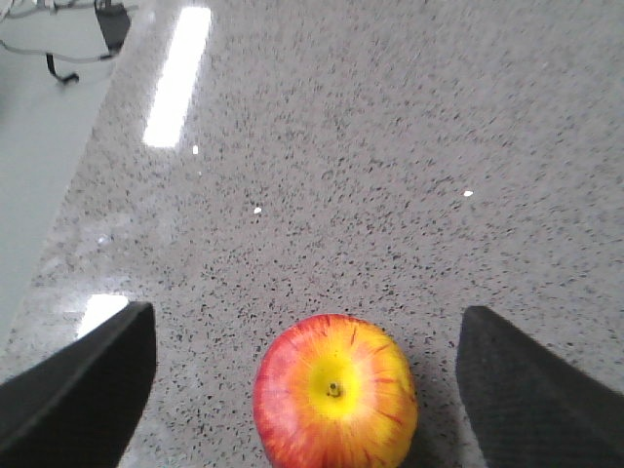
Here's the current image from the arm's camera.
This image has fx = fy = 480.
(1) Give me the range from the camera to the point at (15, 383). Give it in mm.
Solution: 84 millimeters
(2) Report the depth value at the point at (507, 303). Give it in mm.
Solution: 268 millimeters
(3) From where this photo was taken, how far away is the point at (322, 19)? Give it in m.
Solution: 0.394 meters
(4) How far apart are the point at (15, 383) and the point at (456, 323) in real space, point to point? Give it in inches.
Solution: 8.8 inches
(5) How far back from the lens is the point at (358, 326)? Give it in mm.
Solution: 205 millimeters
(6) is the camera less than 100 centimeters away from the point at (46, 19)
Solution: no
